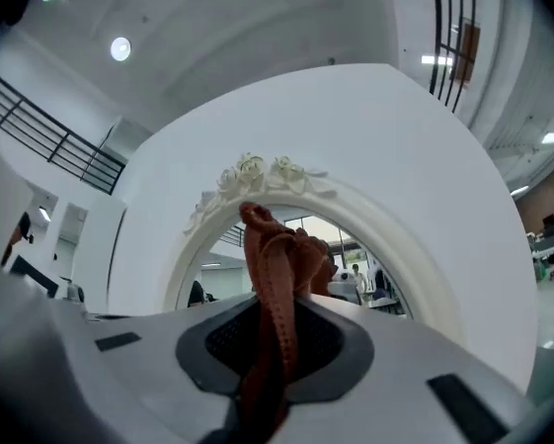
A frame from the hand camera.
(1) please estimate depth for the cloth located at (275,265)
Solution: 8.7 centimeters
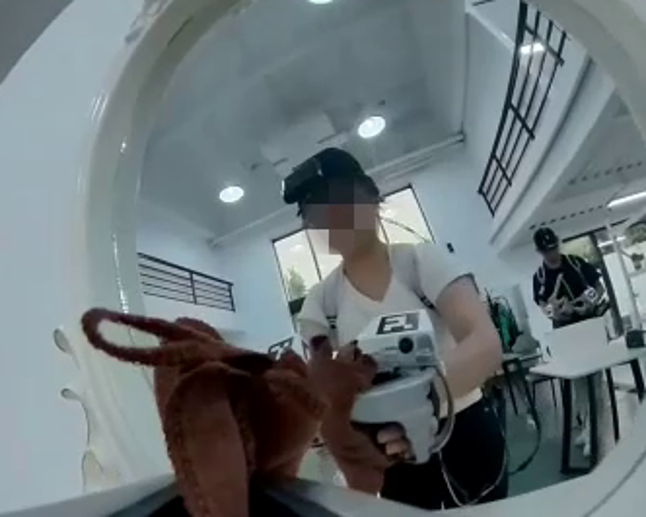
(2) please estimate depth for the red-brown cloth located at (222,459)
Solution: 6.5 centimeters
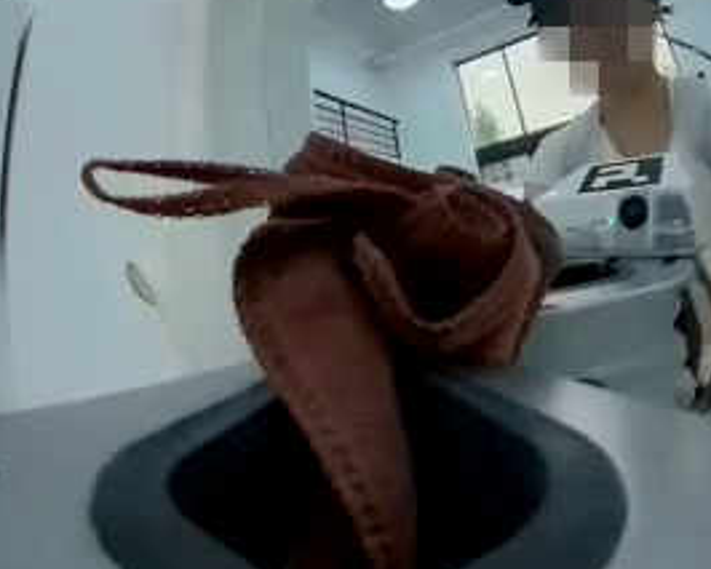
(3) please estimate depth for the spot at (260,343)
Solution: 8.7 centimeters
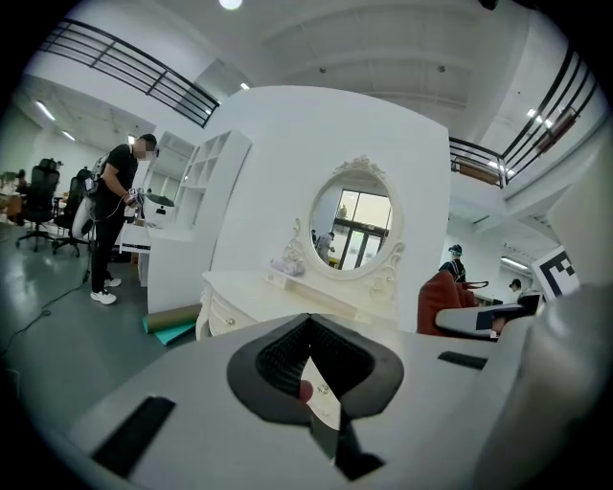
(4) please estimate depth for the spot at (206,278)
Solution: 57.4 centimeters
